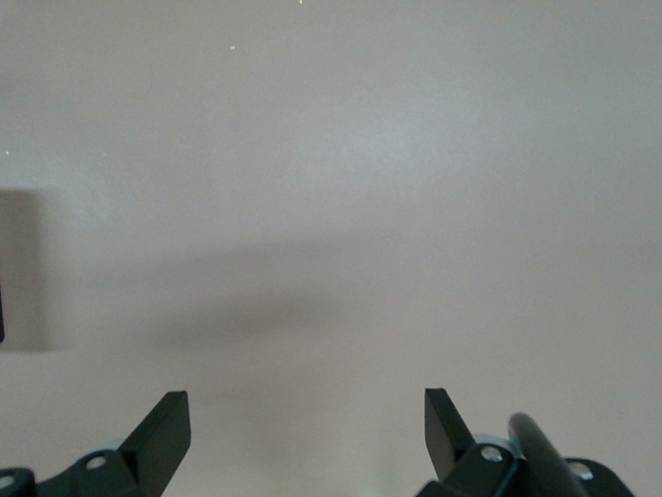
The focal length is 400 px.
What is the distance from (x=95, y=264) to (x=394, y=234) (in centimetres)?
45.7

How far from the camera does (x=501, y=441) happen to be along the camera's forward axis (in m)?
0.159

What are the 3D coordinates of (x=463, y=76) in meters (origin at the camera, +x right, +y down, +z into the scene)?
(0.187, -0.249, 0.570)

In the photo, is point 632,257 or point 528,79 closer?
point 528,79

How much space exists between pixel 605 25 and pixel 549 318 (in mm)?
432

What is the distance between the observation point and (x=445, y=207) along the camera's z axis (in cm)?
59.8

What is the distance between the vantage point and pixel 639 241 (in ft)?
1.993

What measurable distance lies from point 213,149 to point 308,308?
0.902ft

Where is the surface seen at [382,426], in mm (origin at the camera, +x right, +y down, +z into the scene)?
(79, 286, 649)

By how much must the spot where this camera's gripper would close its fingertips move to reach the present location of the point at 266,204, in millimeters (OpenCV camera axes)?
(-89, -127, 431)

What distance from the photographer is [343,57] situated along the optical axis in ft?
1.855

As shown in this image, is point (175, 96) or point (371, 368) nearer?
point (175, 96)

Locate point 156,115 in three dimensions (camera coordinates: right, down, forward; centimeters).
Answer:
(-25.6, -19.5, 57.5)

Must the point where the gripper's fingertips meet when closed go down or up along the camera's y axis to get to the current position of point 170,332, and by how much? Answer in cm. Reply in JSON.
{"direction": "down", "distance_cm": 7.0}

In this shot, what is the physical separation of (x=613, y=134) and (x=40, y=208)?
0.858m

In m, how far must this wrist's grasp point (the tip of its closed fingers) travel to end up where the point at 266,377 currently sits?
0.502

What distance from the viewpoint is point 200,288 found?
2.012 ft

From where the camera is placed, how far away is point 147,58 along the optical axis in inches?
22.18

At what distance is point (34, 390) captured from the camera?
63.5 centimetres

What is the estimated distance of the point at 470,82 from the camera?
572mm

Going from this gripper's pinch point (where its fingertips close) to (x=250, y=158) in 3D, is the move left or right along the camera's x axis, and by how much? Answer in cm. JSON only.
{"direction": "left", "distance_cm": 11.0}

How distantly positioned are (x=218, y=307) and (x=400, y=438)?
36.4 centimetres

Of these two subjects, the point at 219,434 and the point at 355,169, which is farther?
the point at 219,434

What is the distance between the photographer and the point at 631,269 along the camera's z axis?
614 millimetres

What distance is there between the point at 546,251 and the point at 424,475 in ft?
1.368
